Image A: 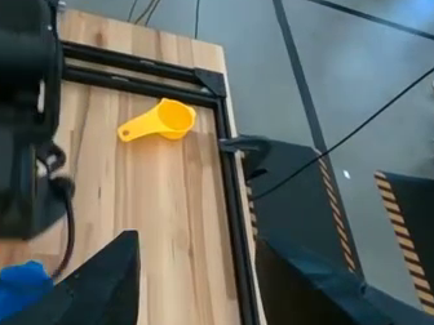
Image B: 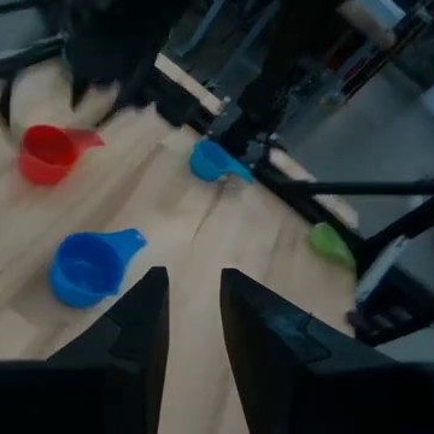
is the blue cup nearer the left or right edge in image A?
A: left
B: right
A: left
